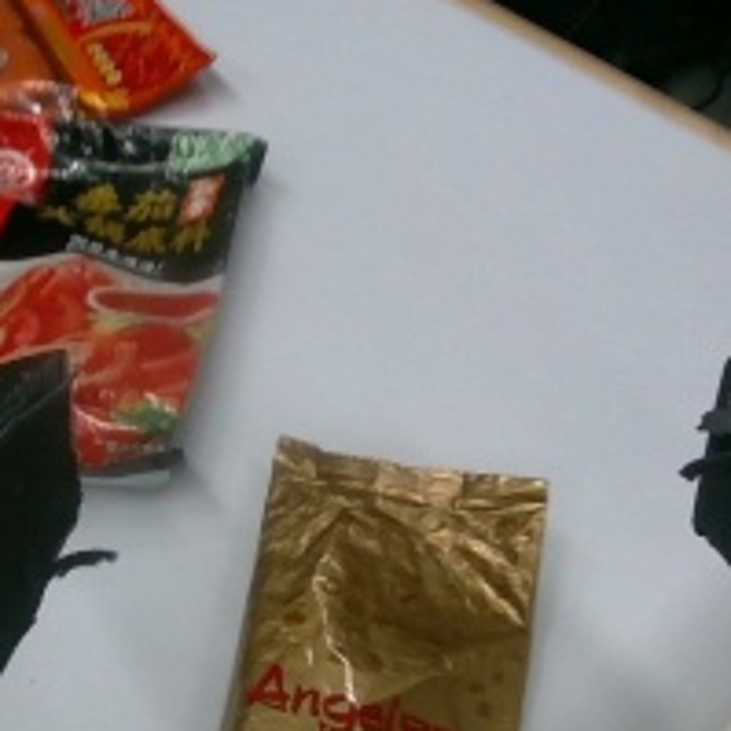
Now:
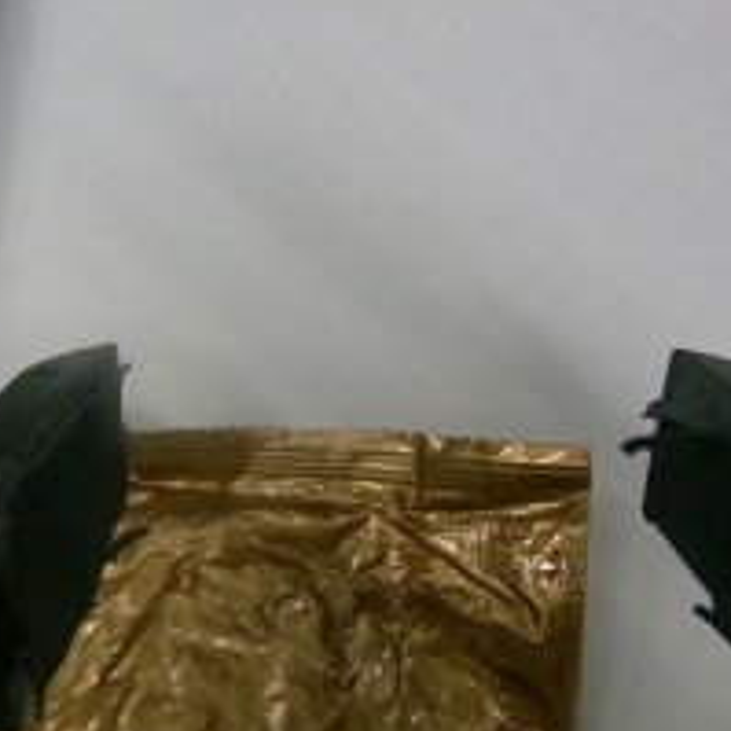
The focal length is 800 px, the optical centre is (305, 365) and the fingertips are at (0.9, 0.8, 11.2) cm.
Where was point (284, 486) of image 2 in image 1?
[394, 491]
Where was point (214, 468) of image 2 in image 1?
[362, 478]
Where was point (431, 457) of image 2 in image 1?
[469, 482]
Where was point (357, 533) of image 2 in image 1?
[430, 515]
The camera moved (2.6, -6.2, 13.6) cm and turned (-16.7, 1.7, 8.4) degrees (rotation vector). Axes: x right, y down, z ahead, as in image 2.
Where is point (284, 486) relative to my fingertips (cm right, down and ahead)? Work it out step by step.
Match in image 1: (394, 491)
Lens distortion: small
With the camera's turn undone = (394, 491) rotated by (16.7, -1.7, -8.4) degrees = (370, 244)
Shift in y = 244 - 486 = -242 px
Pixels from centre = 244 - 365 = -121 px
Depth = (focal length · move down - pixels from centre · move ahead) / shift = (800 · (-6.2) - (-121) · 13.6) / (-242) = (-4960 - (-1645.6)) / (-242) = -3314.4 / (-242) = 13.7 cm
Right of the camera = (x - centre x) · depth / focal length = (284 - 305) · 13.7 / 800 = -0.4 cm
Down from the camera = (y - centre y) · depth / focal length = (486 - 365) · 13.7 / 800 = 2.1 cm
From the fingertips = (right, down, depth) - fingertips = (-0.4, 2.1, 13.7) - (0.9, 0.8, 11.2) = (-1.3, 1.3, 2.5) cm
Between the fingers? no
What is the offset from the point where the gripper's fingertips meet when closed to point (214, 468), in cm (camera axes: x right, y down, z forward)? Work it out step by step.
Match in image 1: (362, 478)
Lens distortion: small
With the camera's turn undone = (362, 478) rotated by (16.7, -1.7, -8.4) degrees = (337, 236)
Shift in y = 236 - 468 = -232 px
Pixels from centre = 236 - 365 = -129 px
Depth = (focal length · move down - pixels from centre · move ahead) / shift = (800 · (-6.2) - (-129) · 13.6) / (-232) = (-4960 - (-1754.4)) / (-232) = -3205.6 / (-232) = 13.8 cm
Right of the camera = (x - centre x) · depth / focal length = (214 - 305) · 13.8 / 800 = -1.6 cm
Down from the camera = (y - centre y) · depth / focal length = (468 - 365) · 13.8 / 800 = 1.8 cm
From the fingertips = (right, down, depth) - fingertips = (-1.6, 1.8, 13.8) - (0.9, 0.8, 11.2) = (-2.5, 1.0, 2.6) cm
Between the fingers? no
